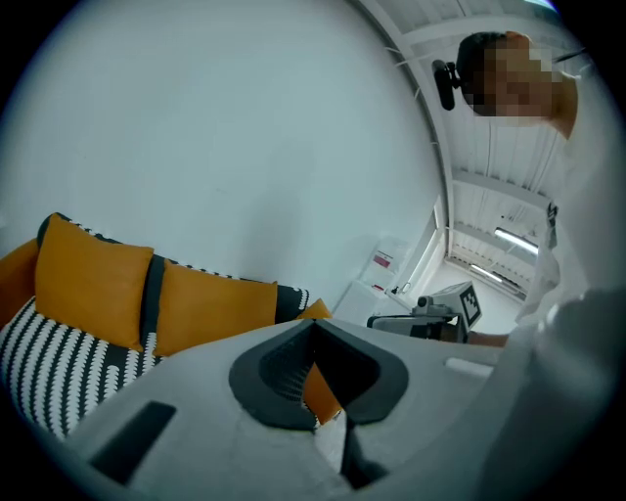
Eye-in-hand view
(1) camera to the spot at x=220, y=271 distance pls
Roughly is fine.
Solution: Approx. 26 in.
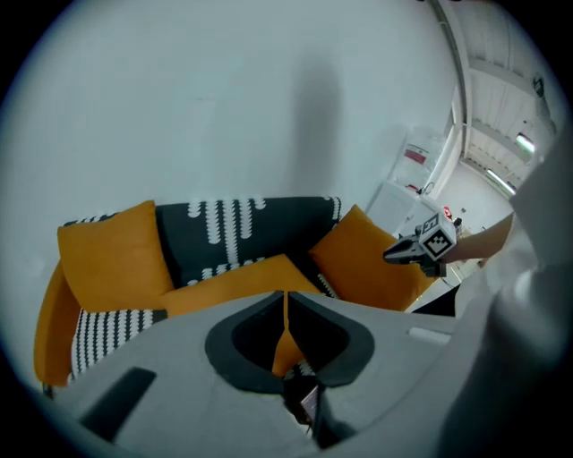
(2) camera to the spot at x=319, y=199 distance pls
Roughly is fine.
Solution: Approx. 29 in.
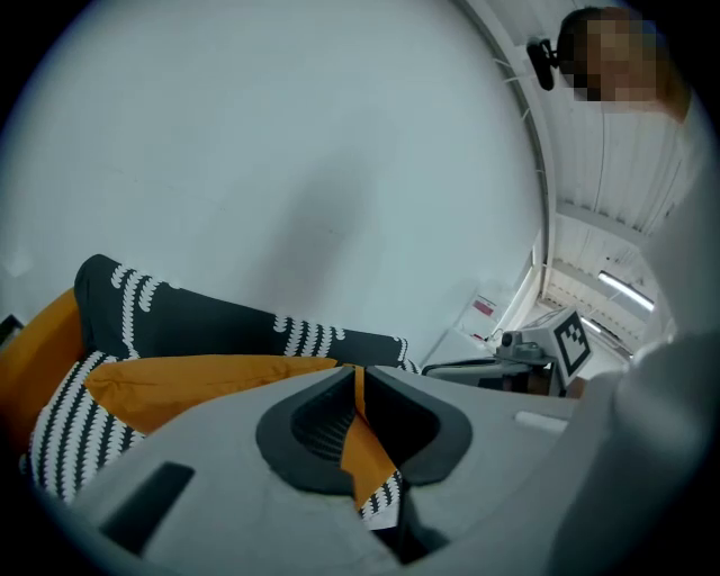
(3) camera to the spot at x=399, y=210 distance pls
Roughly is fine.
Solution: Approx. 26 in.
